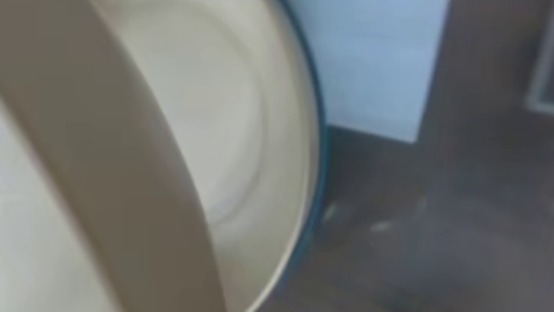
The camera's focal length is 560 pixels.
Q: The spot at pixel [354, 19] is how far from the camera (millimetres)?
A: 264
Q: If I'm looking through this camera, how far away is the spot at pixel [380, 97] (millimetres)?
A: 266
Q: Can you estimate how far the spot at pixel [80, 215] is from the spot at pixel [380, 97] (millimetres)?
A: 219
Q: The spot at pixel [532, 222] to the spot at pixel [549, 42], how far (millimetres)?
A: 74
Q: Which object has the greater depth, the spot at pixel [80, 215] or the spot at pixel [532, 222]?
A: spot at pixel [532, 222]
